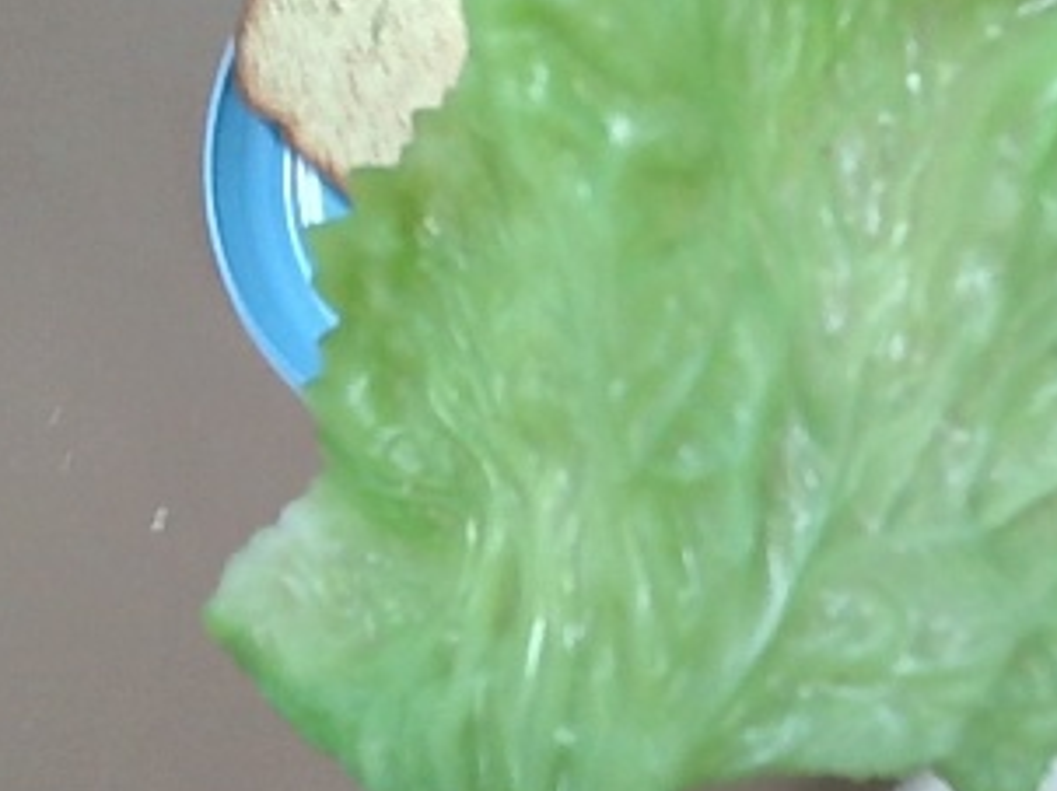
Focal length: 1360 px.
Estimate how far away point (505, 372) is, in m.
0.132
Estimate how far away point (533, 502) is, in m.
0.131
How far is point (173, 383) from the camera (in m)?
0.469
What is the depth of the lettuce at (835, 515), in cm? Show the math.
Real size ≈ 9.5 cm
Endpoints: (470, 33), (1037, 780)
Size in the image = √((1037 - 470)² + (780 - 33)²) = 938 px
Distance = focal length × real size / size in the image = 1360 × 9.5 / 938 = 13.8 cm
